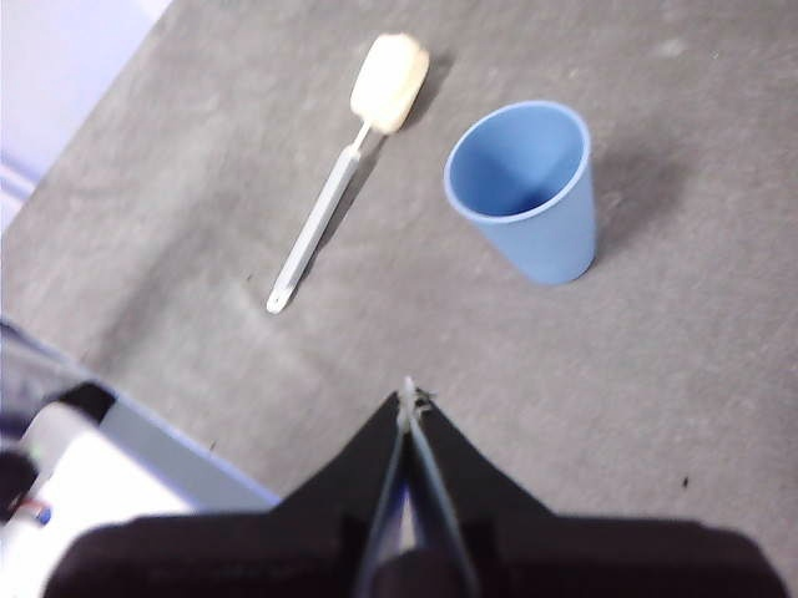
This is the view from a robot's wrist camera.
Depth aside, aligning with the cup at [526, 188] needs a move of three inches to the right and zero inches up.
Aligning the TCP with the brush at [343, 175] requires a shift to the left.
